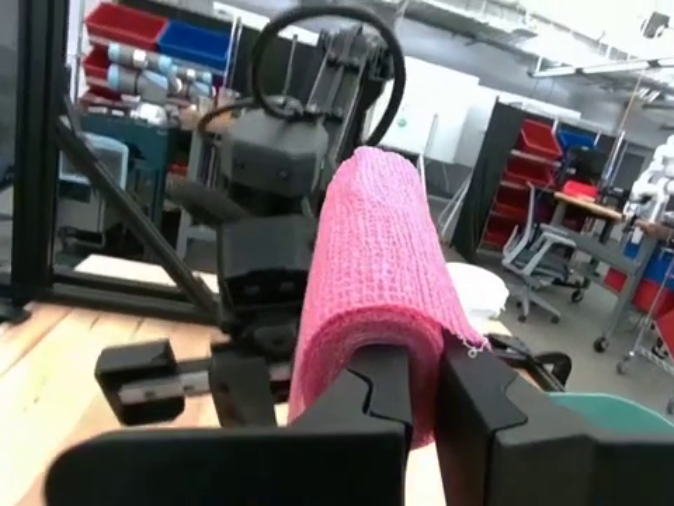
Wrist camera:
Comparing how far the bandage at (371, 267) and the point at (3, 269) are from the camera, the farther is the point at (3, 269).
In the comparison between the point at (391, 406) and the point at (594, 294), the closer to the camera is the point at (391, 406).
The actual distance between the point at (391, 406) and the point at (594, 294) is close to 4.5 meters.
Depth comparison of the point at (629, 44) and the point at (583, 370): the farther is the point at (629, 44).
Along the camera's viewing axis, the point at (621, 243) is 3.3 meters out.
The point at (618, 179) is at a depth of 4.1 meters.
